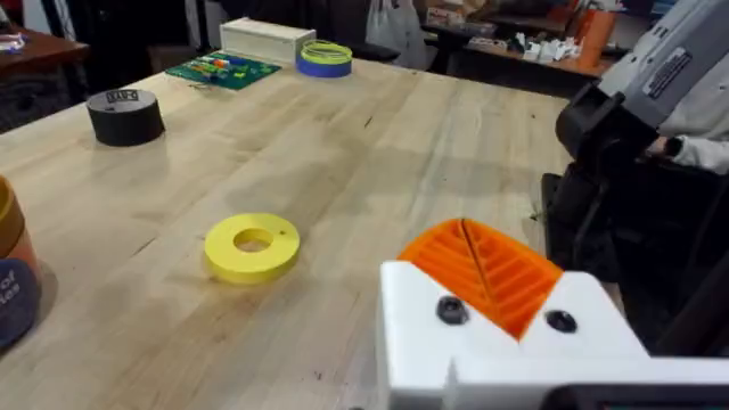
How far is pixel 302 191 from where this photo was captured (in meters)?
0.507

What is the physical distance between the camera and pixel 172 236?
0.420 metres

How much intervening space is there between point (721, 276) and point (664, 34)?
231 mm

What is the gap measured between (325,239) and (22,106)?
2971mm

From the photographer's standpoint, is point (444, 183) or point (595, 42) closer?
point (444, 183)

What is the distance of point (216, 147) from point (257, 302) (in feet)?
0.966

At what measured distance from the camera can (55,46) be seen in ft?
3.969

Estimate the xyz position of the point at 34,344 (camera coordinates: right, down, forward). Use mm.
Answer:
(-243, 101, 308)

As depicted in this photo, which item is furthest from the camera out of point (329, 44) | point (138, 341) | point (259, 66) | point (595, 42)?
point (595, 42)

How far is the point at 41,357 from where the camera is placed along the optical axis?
301mm

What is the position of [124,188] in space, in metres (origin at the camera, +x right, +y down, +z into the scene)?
(-0.273, -0.024, 0.478)

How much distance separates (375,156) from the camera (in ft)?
1.965

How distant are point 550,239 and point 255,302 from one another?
0.313 m

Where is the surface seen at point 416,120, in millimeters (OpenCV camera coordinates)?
(95, -154, 718)

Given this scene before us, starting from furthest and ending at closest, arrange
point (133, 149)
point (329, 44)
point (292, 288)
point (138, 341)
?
point (329, 44)
point (133, 149)
point (292, 288)
point (138, 341)

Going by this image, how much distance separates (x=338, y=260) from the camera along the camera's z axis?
0.414 meters

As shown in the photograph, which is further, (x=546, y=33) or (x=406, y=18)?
(x=546, y=33)

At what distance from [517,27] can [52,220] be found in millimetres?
1855

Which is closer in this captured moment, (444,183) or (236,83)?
(444,183)

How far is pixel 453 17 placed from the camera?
1779 millimetres

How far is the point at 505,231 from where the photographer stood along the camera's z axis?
0.476m

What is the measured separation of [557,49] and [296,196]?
4.995 feet

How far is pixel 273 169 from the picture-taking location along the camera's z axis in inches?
21.41
